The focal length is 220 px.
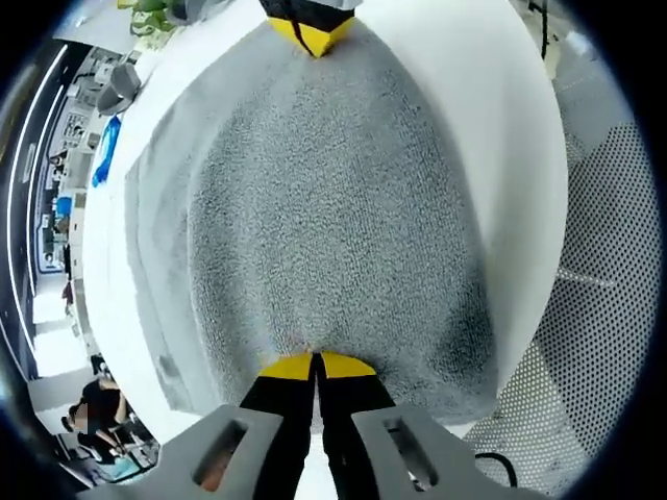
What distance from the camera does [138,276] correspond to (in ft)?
0.635

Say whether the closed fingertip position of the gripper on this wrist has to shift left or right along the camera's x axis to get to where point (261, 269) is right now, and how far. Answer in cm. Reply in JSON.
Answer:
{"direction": "left", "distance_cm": 3.4}

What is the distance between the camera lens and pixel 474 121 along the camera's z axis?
0.084 meters

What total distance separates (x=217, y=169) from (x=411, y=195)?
0.128m

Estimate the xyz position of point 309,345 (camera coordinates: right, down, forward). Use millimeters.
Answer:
(-9, 49, 111)

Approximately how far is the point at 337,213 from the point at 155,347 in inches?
10.43

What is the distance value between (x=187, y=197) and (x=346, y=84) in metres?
0.142

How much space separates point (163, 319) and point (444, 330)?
9.48 inches

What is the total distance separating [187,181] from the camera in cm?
14.8

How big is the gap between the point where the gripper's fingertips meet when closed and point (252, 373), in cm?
5.6

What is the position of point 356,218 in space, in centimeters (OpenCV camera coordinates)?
(1.5, -1.7, 10.1)

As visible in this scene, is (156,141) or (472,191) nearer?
(472,191)

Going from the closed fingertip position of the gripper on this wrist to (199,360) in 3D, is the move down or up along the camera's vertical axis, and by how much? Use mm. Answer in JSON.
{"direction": "down", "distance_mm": 41}

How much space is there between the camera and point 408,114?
0.090 meters

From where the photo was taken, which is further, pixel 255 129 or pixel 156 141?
pixel 156 141

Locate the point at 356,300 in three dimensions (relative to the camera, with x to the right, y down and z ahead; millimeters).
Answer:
(15, 22, 102)

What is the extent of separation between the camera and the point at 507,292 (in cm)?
8.3

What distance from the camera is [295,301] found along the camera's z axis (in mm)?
113

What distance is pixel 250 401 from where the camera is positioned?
0.062m

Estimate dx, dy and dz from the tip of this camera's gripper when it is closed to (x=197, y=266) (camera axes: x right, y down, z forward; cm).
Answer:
(-9.0, -4.1, 1.6)

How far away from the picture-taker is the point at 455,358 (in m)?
0.086

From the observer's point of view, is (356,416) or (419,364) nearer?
(356,416)

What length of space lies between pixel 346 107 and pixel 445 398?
163 millimetres

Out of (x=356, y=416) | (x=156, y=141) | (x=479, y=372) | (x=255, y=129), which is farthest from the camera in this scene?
(x=156, y=141)

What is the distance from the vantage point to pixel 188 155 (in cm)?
14.7

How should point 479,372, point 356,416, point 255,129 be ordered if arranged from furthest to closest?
1. point 255,129
2. point 479,372
3. point 356,416

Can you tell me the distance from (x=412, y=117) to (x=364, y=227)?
0.063 meters
